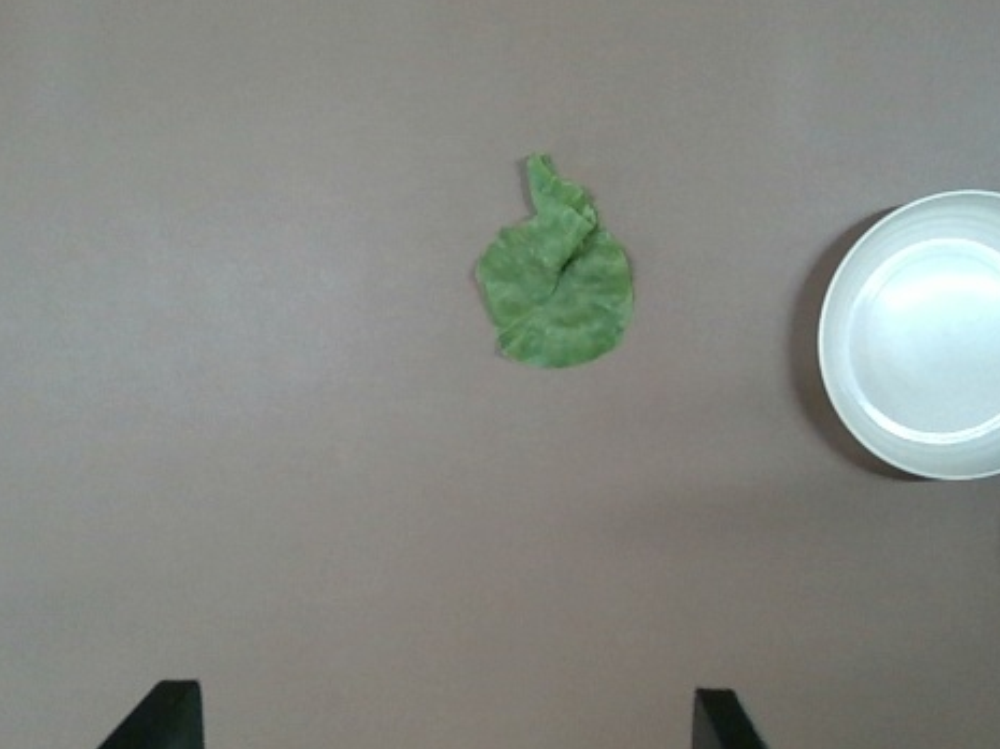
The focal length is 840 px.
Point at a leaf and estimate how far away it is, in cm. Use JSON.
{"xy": [553, 276], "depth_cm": 58.6}
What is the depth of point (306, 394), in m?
0.602
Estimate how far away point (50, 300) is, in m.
0.598
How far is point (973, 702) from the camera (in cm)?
61.4
